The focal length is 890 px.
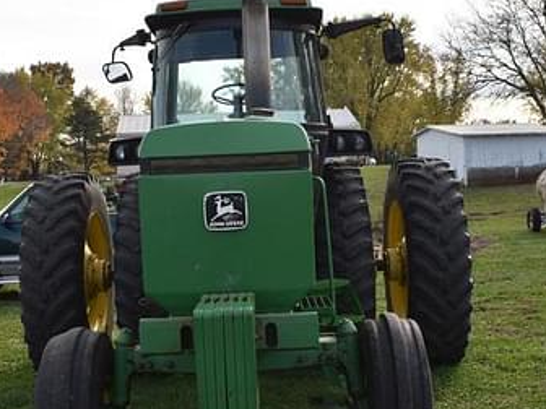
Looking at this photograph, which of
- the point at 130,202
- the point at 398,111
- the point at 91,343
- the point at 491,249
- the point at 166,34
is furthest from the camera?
the point at 398,111

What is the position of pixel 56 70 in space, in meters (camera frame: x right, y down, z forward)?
(-18.60, -11.50, 76.17)

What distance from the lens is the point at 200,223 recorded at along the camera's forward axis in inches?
159

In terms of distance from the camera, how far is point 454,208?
554 centimetres

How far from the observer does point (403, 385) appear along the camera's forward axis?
3736 millimetres

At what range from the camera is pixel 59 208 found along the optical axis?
17.8 ft

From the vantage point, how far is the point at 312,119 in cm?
582

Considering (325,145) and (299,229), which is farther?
(325,145)

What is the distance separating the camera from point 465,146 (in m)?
35.1

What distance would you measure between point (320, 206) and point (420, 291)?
44.5 inches

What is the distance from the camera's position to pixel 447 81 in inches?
1892

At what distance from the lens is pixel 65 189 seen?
5.60m

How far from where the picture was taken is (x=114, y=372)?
4.04 metres

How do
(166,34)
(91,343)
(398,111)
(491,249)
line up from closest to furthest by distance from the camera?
(91,343) → (166,34) → (491,249) → (398,111)

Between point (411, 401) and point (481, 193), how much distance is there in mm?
29730

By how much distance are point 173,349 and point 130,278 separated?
1.20 m

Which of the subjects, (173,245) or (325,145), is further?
(325,145)

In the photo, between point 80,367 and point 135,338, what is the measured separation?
57 cm

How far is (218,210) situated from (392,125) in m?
45.4

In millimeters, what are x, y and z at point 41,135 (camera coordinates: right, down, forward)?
(-16191, -4832, 62111)

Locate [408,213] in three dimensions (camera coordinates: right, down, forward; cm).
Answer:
(84, 6, 556)

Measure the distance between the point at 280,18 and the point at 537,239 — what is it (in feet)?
41.1

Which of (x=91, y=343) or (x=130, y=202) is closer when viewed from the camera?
(x=91, y=343)
